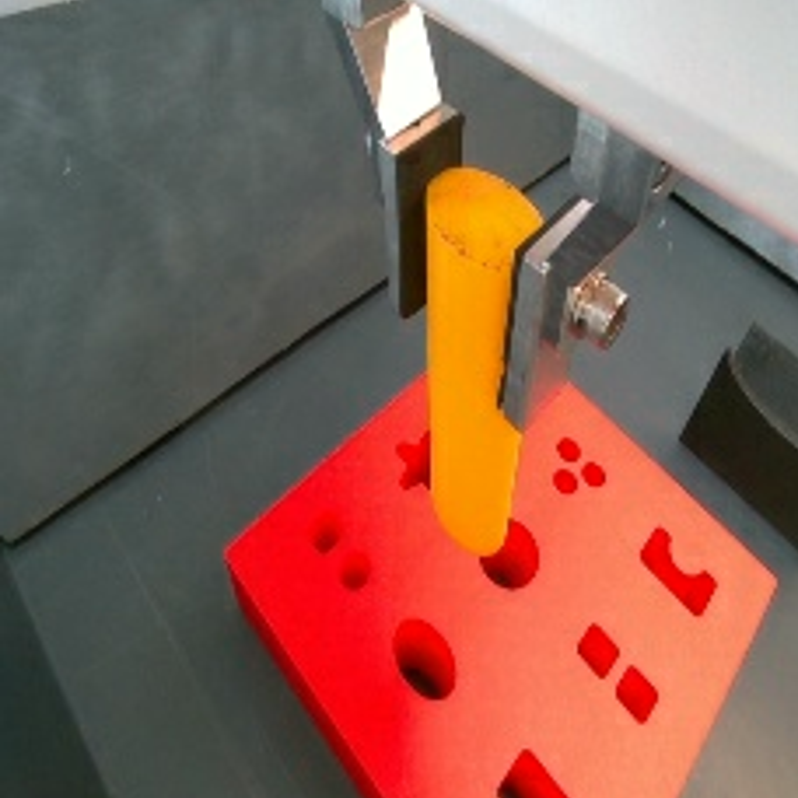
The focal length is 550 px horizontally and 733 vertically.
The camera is 32 centimetres above the work surface.
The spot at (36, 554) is 0 centimetres above the work surface.
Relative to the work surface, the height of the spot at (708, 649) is 5 centimetres.
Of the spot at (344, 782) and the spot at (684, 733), the spot at (684, 733) is higher.
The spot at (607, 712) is 5 centimetres above the work surface.
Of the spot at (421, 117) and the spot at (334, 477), the spot at (334, 477) is lower.
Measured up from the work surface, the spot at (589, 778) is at 5 centimetres.
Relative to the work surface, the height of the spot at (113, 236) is 8 centimetres.
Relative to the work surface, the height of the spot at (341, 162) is 7 centimetres.
